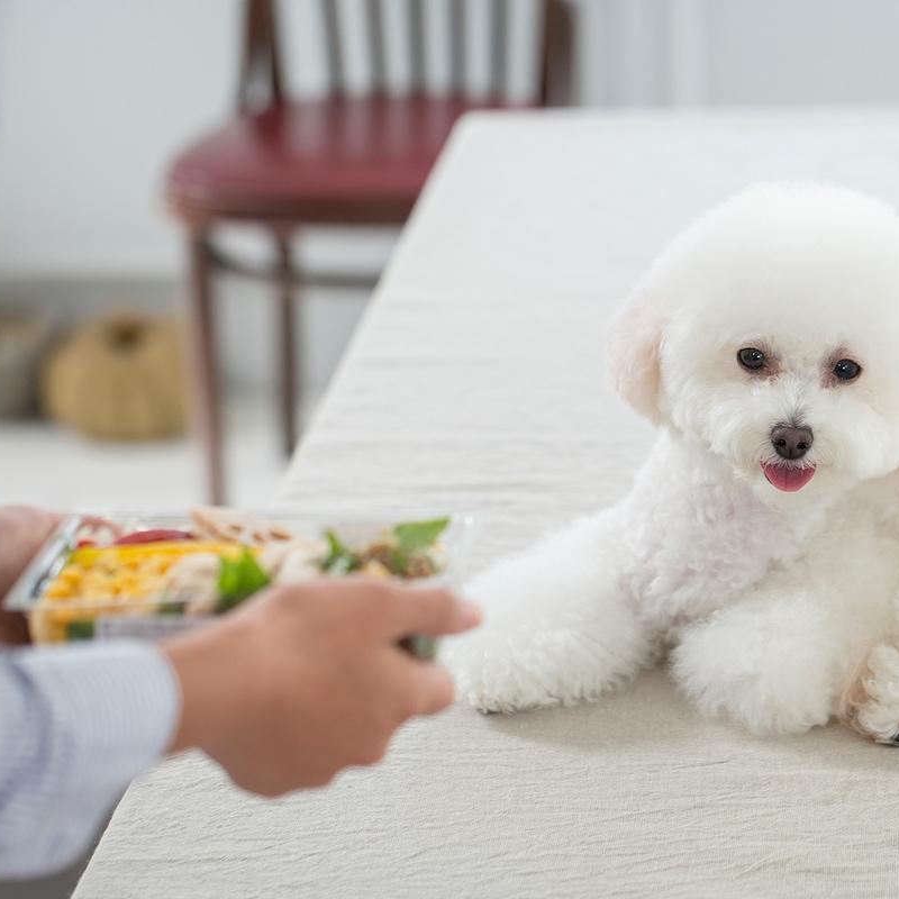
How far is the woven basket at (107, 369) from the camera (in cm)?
318.6
